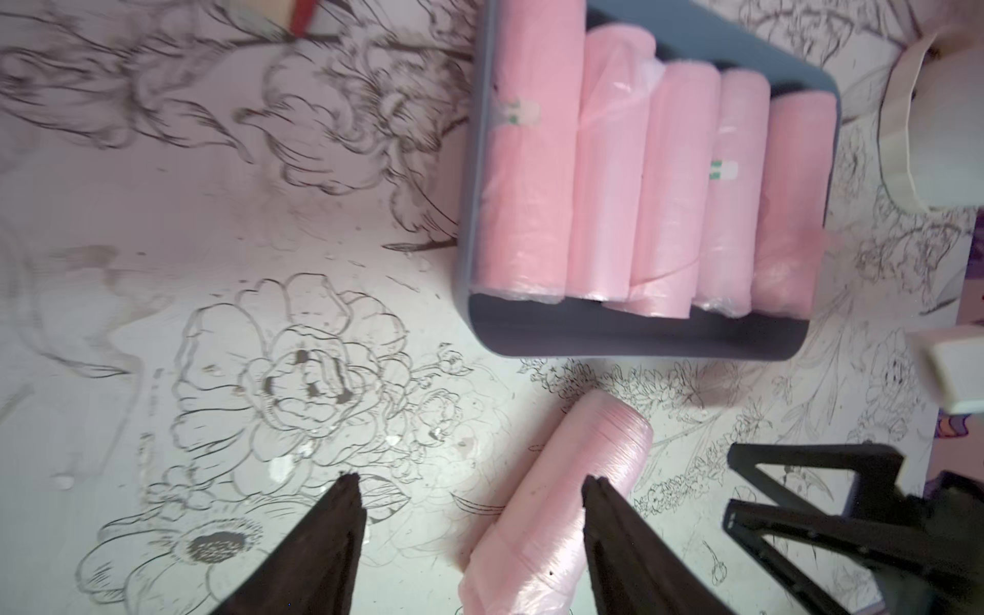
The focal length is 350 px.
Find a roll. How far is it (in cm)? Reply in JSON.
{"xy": [528, 190], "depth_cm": 15.5}
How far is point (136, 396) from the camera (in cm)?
14.9
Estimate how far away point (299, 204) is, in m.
0.16
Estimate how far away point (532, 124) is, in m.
0.15
